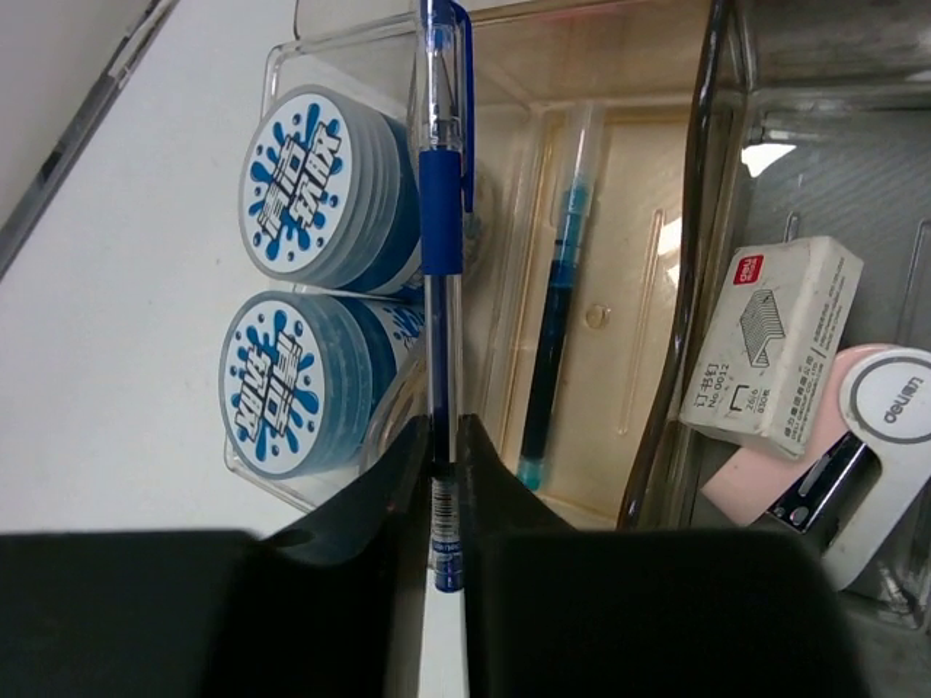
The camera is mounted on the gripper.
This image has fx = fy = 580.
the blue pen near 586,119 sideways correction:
4.9 cm to the right.
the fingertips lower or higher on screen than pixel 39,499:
Higher.
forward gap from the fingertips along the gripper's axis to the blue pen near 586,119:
11.9 cm.
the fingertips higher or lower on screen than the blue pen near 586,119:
Lower.
